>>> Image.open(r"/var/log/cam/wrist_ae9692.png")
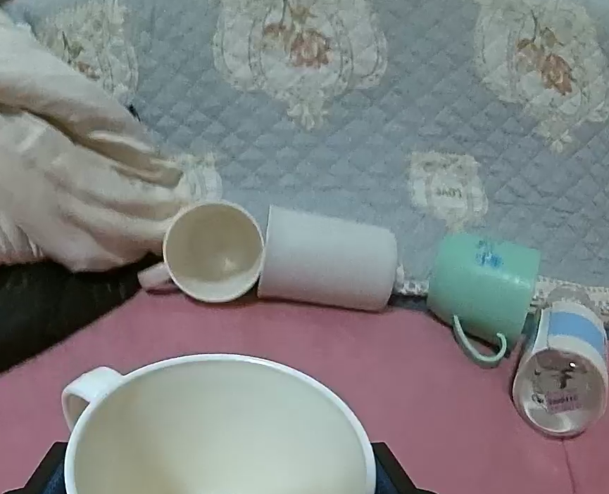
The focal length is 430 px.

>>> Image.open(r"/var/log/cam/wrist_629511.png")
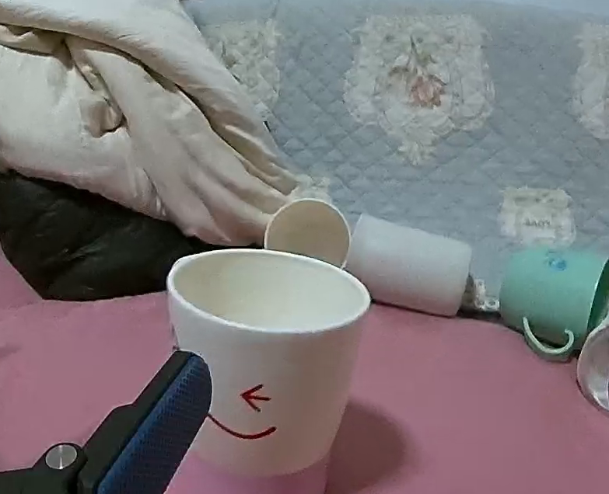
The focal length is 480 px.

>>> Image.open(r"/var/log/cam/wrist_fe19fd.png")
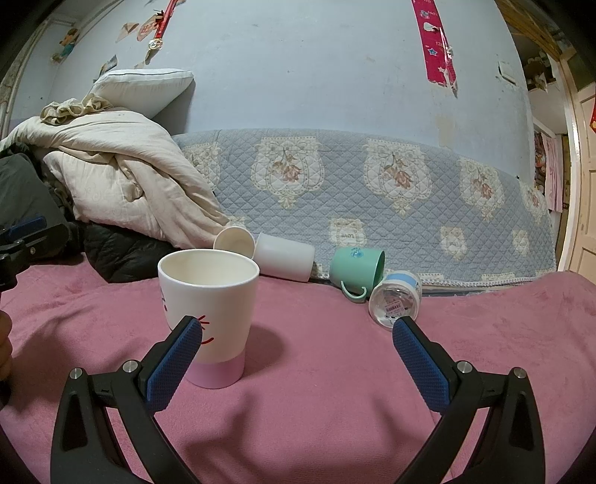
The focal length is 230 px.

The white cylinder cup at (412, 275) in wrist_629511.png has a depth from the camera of 16.5 inches.
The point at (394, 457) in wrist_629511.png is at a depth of 9.5 inches.
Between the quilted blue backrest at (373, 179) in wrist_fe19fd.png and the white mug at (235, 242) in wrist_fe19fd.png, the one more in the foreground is the white mug.
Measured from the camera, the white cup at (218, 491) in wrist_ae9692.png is 5.3 inches away.
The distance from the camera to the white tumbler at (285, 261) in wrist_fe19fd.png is 16.4 inches.
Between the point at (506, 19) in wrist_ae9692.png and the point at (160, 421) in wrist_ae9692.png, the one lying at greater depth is the point at (506, 19) in wrist_ae9692.png.
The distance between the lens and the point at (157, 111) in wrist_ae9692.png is 19.0 inches.
